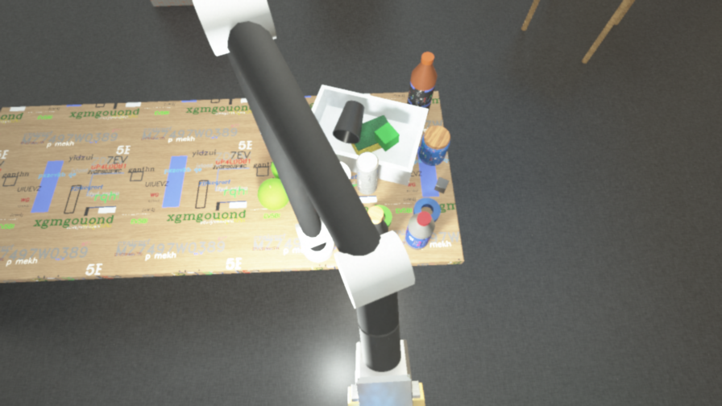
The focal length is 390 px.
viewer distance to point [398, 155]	105.8 centimeters.
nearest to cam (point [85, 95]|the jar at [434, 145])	The jar at [434, 145].
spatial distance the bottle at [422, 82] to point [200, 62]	163.7 centimeters.
